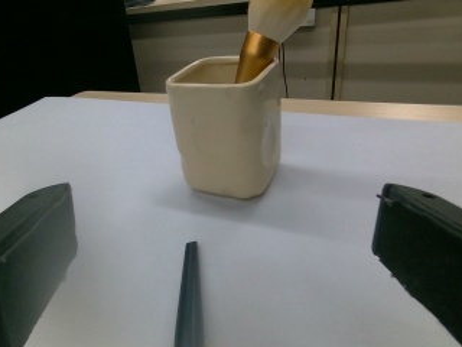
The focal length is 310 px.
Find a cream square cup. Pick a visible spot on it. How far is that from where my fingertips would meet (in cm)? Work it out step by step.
Where the fingertips would meet: at (220, 191), depth ≈ 11.2 cm
Cream square cup: at (224, 112), depth ≈ 23.7 cm
Ahead = object depth - fingertip depth = 23.7 - 11.2 = 12.5 cm
Right of the fingertips ≈ 1.3 cm
Down from the fingertips ≈ -5.2 cm
Straight-line distance = √(ahead² + right² + down²) = √(12.5² + 1.3² + (-5.2)²) = 13.6 cm
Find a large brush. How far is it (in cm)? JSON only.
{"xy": [276, 16], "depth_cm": 24.2}
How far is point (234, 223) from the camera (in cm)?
26.3
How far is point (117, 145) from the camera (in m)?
0.423
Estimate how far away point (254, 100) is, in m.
0.231
